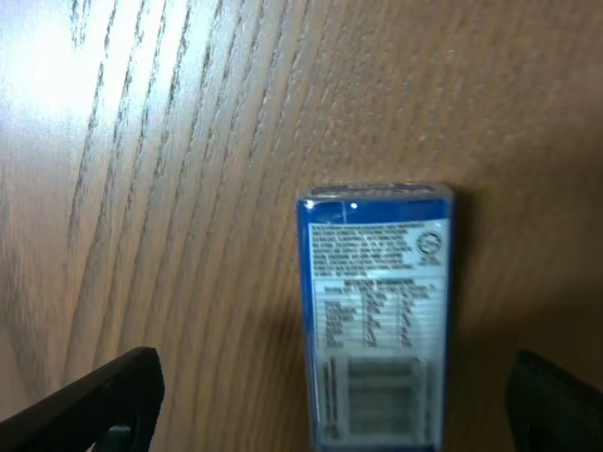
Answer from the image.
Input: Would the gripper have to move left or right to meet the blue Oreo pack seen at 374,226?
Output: Right, no doubt.
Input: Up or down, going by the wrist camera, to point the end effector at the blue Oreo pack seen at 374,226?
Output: I'd say up.
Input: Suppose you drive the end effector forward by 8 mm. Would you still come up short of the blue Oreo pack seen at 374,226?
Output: Yes.
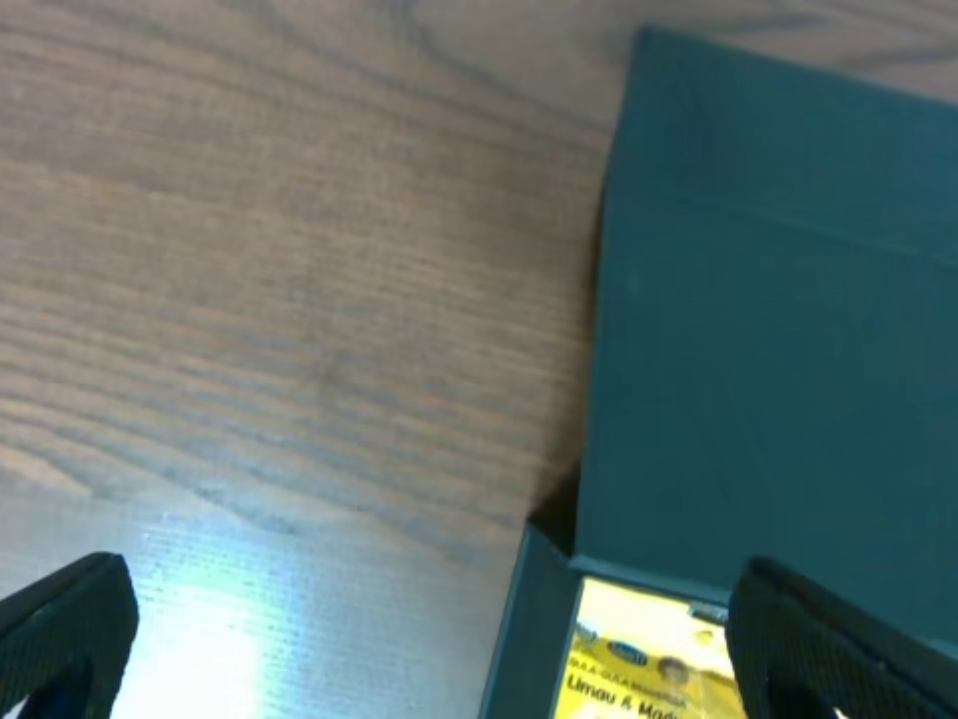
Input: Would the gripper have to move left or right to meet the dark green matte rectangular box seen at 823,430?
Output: Right, no doubt.
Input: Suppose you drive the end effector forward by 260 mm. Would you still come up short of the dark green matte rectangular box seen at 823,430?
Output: No.
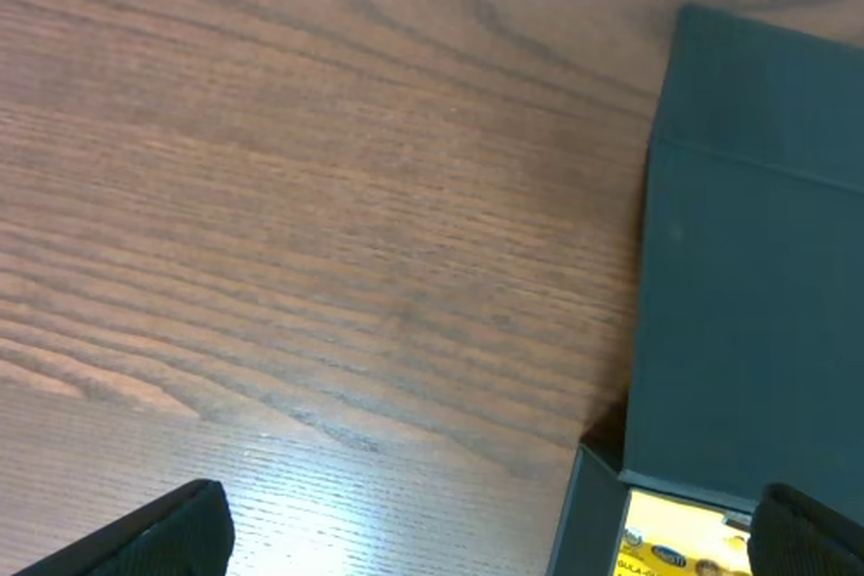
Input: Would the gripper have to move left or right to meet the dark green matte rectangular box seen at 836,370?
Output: Right, no doubt.
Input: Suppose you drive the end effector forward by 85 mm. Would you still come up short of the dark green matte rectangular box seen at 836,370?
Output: Yes.
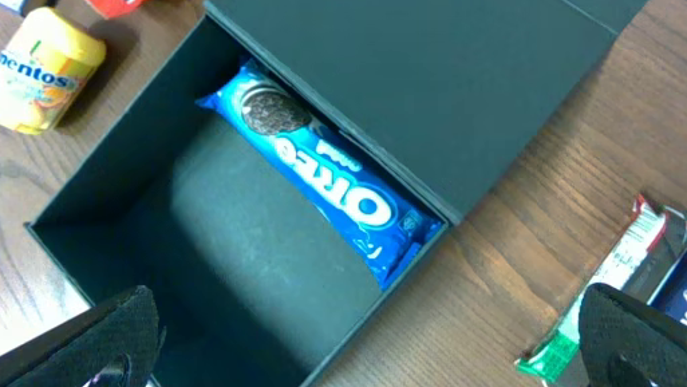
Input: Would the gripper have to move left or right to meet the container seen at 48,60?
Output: Left, no doubt.
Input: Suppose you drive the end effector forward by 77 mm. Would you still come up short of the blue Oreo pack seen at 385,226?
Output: Yes.
